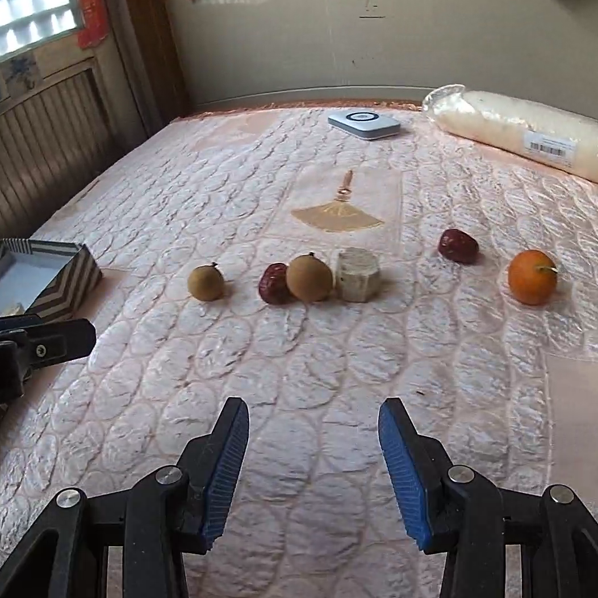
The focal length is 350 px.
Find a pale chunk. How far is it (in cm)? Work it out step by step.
Position in the image: (358, 275)
Endpoints: (334, 275), (380, 275)
Size in pixels = 380 - 334 = 46 px
Actual size ≈ 2.7 cm
Distance from the camera = focal length * actual size / size in pixels = 350 * 2.7 / 46 = 20.5 cm
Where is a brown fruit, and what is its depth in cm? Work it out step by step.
Position in the image: (205, 283)
Endpoints: (187, 290), (223, 278)
Size in pixels = sqrt((223 - 187)^2 + (290 - 278)^2) = 38 px
Actual size ≈ 2.4 cm
Distance from the camera = focal length * actual size / size in pixels = 350 * 2.4 / 38 = 22.1 cm
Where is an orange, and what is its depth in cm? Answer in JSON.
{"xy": [532, 277], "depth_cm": 16.9}
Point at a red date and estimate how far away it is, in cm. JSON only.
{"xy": [274, 283], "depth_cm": 20.6}
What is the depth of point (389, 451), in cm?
10.5
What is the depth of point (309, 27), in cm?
53.3
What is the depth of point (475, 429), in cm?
14.2
